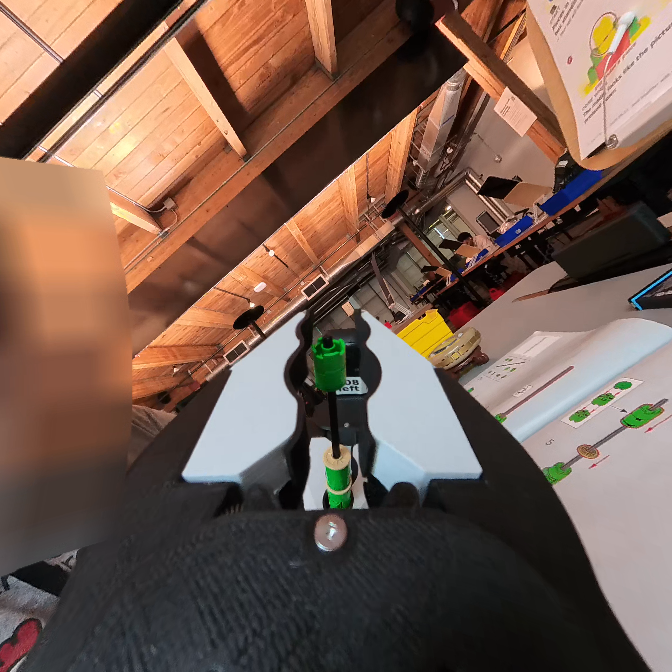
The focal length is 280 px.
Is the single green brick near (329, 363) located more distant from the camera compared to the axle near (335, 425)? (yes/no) no
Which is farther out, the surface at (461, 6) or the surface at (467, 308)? surface at (467, 308)
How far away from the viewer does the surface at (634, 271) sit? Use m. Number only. 0.36
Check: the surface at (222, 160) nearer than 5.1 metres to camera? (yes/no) yes
